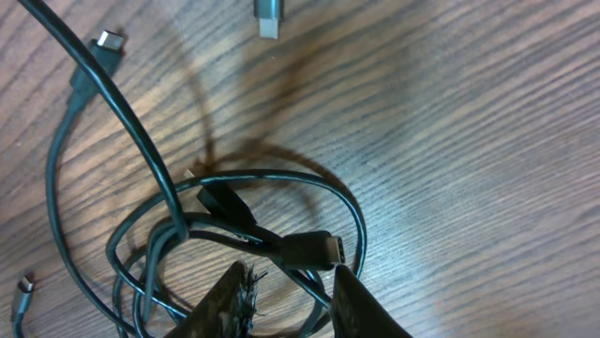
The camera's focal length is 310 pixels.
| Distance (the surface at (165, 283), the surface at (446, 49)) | 0.204 m |
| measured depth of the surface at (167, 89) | 0.136 m |
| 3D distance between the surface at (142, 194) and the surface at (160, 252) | 0.033 m |
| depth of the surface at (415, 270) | 0.181 m |
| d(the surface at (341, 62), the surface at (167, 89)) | 0.078 m |
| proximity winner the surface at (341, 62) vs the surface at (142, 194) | the surface at (341, 62) |
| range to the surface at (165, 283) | 0.195 m |
